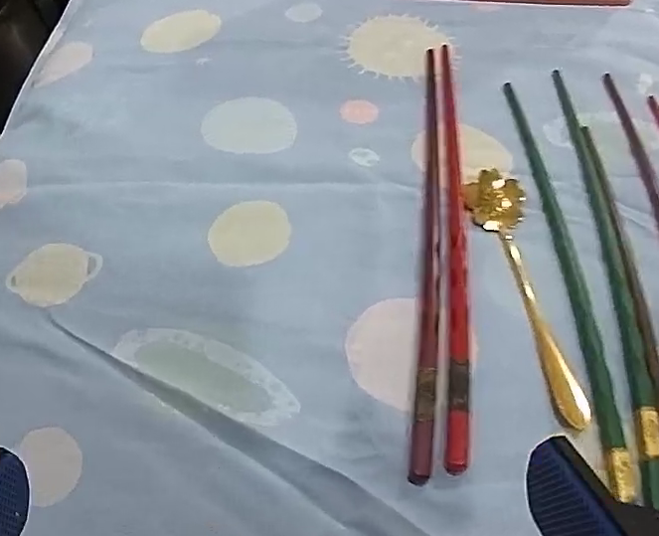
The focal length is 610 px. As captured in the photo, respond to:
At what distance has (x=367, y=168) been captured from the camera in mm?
280

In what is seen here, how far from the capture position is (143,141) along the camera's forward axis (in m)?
0.298

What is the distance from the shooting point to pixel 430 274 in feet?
0.790

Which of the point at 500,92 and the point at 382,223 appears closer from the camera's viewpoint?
the point at 382,223

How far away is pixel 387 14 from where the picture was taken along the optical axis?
0.359m

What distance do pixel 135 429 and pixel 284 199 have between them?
0.119 metres

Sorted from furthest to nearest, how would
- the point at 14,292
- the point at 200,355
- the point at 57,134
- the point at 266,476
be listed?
the point at 57,134 > the point at 14,292 > the point at 200,355 > the point at 266,476

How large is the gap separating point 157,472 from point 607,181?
23.3 cm

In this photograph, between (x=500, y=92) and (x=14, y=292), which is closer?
(x=14, y=292)

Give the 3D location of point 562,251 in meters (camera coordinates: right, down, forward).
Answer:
(0.099, -0.007, 0.247)

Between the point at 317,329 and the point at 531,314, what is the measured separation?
8.4 centimetres

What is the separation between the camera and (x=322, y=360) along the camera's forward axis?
0.222m

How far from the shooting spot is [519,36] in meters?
0.343

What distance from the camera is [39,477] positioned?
0.195m

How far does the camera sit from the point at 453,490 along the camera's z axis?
0.192 metres

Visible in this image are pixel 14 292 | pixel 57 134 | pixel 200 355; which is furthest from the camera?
pixel 57 134

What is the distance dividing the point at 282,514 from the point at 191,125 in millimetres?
200

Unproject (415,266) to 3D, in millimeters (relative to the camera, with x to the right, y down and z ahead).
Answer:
(35, -1, 246)

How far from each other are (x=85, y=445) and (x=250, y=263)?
0.098 m

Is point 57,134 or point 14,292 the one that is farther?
point 57,134

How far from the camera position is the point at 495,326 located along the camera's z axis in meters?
0.228

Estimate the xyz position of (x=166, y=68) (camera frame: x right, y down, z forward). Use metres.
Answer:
(-0.094, -0.118, 0.336)

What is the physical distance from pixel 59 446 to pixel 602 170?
10.49 inches
